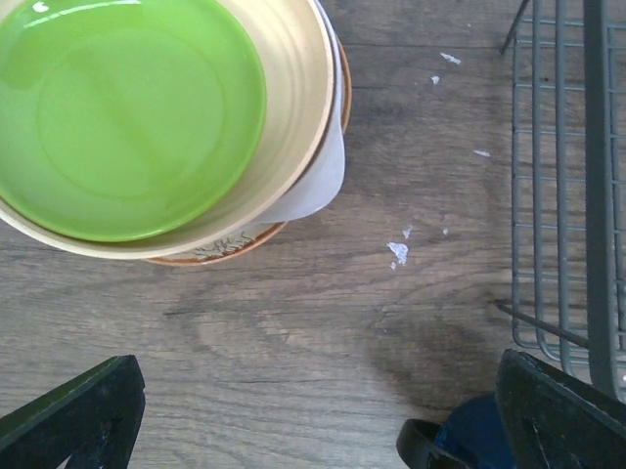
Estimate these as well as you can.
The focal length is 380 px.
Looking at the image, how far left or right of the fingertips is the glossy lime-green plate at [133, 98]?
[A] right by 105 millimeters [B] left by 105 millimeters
[B]

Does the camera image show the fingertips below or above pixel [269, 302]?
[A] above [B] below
[B]

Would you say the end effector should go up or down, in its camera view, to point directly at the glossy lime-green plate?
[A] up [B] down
[A]

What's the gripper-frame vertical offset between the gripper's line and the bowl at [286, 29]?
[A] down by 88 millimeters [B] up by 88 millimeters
[B]

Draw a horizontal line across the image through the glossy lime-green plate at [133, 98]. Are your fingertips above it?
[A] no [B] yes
[A]

